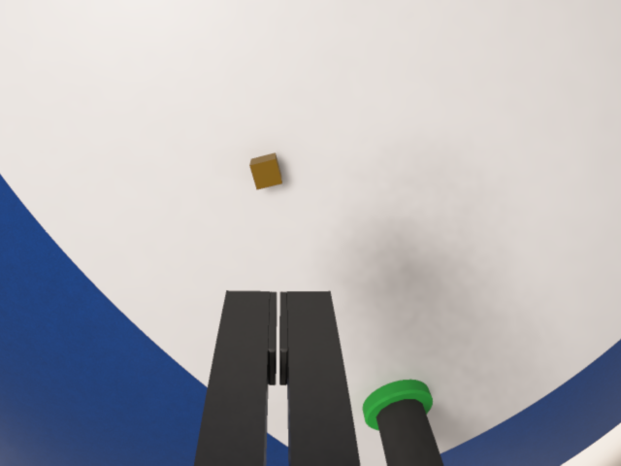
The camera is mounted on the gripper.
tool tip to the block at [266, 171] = 16.4 centimeters
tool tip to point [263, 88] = 19.0 centimeters
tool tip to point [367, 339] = 28.0 centimeters
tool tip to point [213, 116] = 19.1 centimeters
